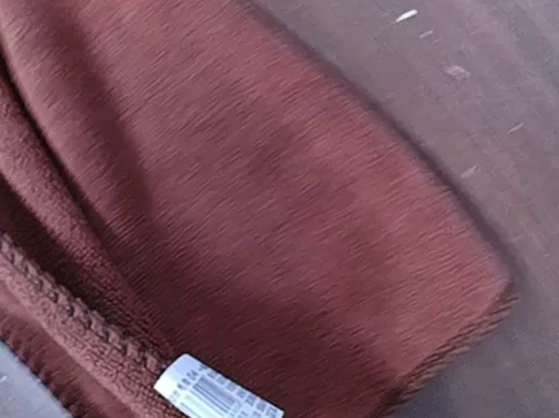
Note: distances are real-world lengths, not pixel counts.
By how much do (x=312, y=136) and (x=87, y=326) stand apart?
80 millimetres

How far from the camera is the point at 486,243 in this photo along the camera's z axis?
0.420ft

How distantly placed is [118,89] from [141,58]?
1.2 centimetres

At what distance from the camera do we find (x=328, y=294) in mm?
124

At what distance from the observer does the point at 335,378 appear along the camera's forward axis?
4.77 inches

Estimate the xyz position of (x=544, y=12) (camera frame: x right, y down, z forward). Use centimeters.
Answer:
(9.2, -7.1, 13.2)

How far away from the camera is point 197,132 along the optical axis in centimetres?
12.8

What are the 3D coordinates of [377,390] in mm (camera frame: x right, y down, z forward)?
(28, 52, 122)

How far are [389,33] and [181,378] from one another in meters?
0.114

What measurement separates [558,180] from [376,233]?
0.216ft

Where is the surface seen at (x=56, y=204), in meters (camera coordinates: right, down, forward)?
(-0.065, -0.002, 0.123)

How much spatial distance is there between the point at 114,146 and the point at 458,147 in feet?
0.333

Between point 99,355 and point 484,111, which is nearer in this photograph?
point 99,355

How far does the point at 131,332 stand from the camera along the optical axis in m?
0.113

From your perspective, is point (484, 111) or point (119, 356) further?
point (484, 111)

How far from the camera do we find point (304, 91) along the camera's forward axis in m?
0.129

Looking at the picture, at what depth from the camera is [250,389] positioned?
0.119 metres

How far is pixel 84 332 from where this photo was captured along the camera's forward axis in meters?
0.110

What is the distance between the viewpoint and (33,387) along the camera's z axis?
0.127 meters

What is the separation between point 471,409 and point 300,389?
0.057m

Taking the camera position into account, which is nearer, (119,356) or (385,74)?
(119,356)
